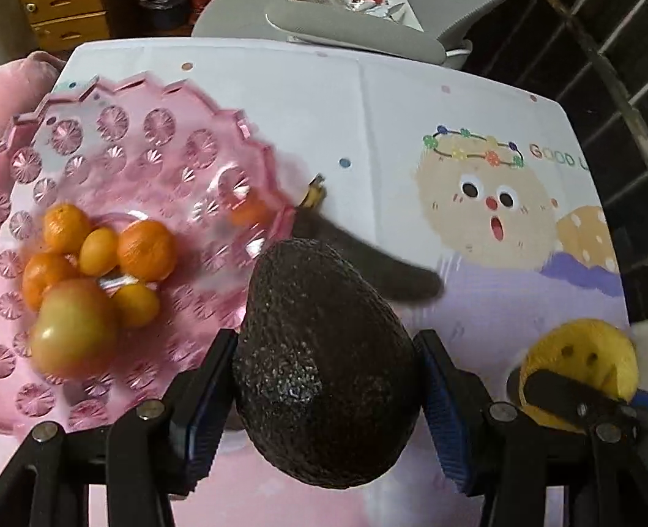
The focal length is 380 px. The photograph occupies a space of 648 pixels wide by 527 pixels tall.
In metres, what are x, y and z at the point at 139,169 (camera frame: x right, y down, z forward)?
(-0.147, -0.074, 0.270)

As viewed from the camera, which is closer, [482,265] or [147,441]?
[147,441]

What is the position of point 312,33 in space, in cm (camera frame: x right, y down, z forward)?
(-1.3, -25.0, 35.9)

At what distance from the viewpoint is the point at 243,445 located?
0.238 meters

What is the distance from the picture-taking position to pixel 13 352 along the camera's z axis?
194mm

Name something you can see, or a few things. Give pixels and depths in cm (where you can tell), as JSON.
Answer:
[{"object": "reddish-green apple", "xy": [76, 327], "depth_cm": 18.2}, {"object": "pink glass plate", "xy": [109, 145]}]

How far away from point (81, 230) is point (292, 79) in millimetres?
248

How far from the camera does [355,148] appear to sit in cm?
33.4

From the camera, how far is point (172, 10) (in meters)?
1.089

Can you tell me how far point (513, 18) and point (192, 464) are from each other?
0.944 meters

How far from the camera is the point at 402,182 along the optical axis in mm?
332

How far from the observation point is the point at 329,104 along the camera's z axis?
1.140 feet

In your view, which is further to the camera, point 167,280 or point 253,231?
point 167,280

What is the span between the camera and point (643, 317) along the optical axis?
411 mm

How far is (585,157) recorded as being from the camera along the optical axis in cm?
52.4

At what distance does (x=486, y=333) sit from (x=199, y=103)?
0.955ft

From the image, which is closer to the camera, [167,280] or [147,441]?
[147,441]

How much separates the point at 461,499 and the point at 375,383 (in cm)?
24.6
